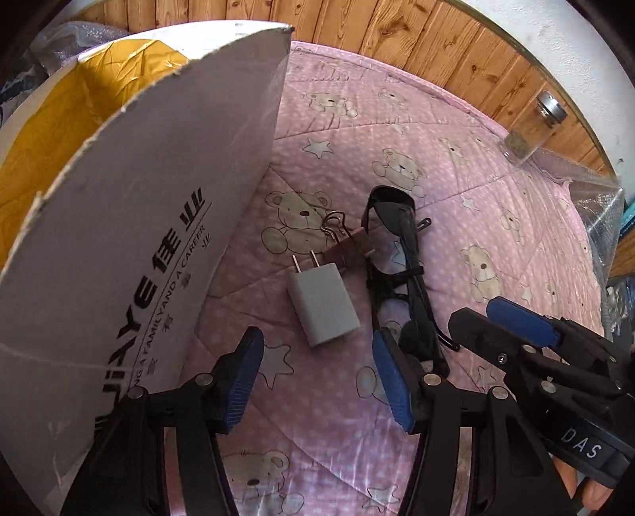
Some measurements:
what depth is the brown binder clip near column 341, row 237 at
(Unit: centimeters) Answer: 18.0
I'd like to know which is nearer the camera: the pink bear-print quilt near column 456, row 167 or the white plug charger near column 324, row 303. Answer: white plug charger
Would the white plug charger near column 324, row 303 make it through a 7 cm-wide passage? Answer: yep
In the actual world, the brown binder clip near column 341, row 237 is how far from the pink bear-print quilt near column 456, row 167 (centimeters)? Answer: 21.8
